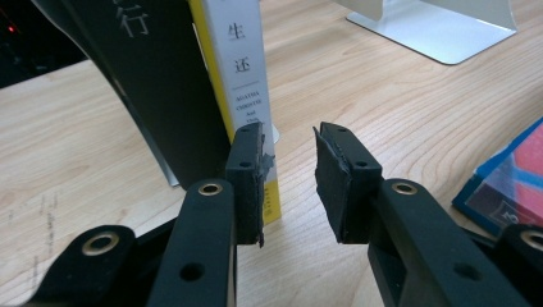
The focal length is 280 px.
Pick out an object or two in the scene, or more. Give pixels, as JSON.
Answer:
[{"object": "white-and-yellow book", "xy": [246, 70]}]

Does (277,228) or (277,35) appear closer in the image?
(277,228)

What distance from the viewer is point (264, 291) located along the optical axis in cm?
13.6

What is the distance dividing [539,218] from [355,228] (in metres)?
0.067

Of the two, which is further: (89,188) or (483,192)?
(89,188)

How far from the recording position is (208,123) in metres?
0.142

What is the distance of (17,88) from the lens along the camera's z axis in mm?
304

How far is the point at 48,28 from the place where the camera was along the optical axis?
57.35 inches

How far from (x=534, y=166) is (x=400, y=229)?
8.4cm

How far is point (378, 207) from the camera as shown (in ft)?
0.253

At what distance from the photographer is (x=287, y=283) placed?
13.7 cm

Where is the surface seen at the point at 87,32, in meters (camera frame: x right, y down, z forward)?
(-0.069, -0.045, 0.103)

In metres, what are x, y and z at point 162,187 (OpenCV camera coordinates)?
(-0.074, 0.023, 0.186)

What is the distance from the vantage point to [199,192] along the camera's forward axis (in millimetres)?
74

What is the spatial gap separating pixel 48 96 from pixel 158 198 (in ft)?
0.684

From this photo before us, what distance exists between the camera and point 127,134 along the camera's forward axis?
228 millimetres

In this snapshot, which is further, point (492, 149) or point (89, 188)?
point (89, 188)

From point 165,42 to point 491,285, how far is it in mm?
120
